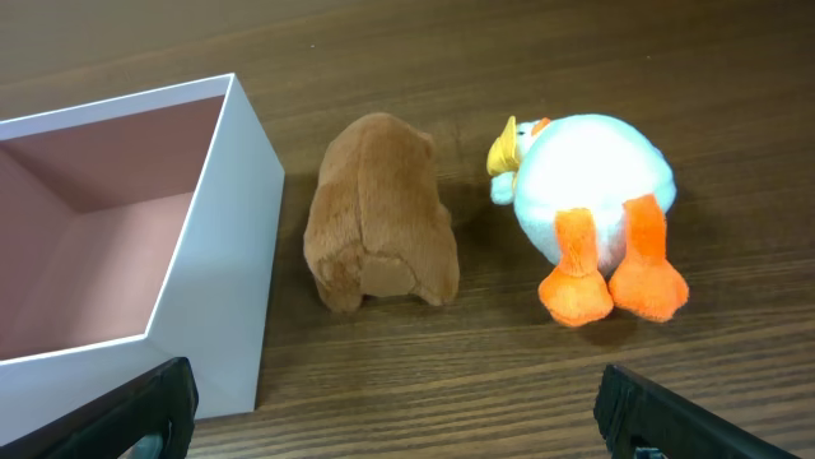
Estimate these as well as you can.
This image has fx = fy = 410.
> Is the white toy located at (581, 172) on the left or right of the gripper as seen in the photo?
right
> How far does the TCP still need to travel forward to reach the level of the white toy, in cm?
10.2
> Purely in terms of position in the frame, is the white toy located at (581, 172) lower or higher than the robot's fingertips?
higher
